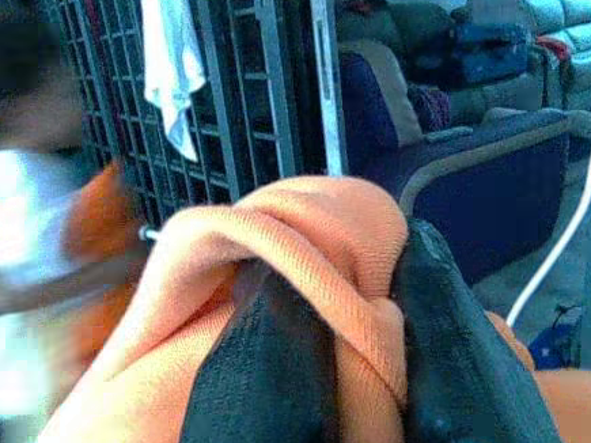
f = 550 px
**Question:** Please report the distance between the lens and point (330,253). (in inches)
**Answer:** Looks like 2.9 in.

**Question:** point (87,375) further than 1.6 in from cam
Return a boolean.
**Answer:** True

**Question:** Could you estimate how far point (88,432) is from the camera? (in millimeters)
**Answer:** The camera is 90 mm from point (88,432).

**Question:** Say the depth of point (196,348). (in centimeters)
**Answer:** It's roughly 8.6 cm from the lens.

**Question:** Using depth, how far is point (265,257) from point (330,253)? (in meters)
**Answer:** ~0.009 m

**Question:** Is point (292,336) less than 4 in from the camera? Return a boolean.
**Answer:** True

